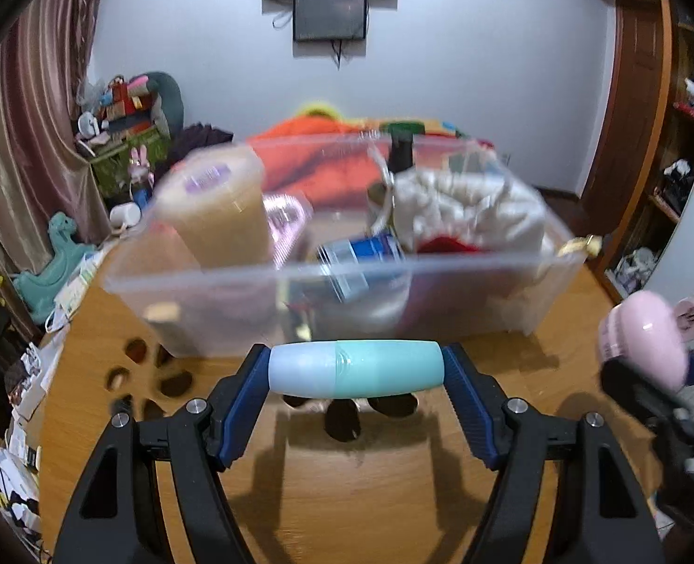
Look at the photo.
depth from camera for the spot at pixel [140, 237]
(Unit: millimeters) Approx. 134 millimeters
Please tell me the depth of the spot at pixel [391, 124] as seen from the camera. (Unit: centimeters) Approx. 86.9 centimeters
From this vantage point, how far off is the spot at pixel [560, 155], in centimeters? Approx. 163.8 centimeters
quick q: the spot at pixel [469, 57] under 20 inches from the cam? No
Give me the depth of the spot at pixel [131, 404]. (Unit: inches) Approx. 5.3 inches
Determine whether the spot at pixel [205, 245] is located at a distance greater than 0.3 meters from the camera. No
